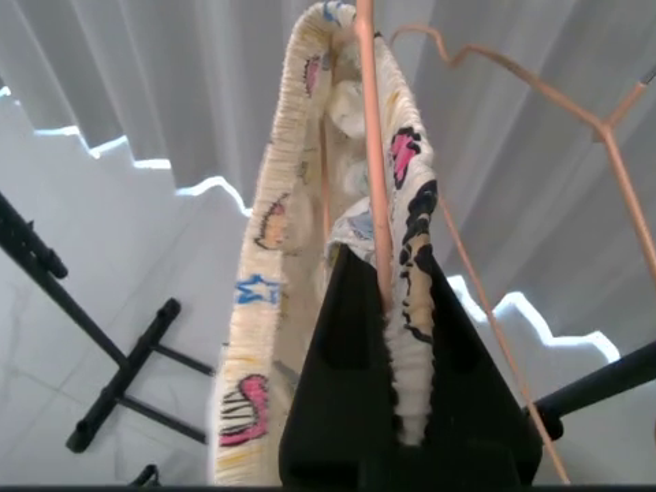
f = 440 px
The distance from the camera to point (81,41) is 1168 millimeters.
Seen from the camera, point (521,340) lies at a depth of 1204 millimeters.
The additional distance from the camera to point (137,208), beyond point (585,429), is 260 millimeters.
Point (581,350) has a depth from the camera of 1197 millimeters.
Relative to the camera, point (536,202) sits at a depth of 952 millimeters.
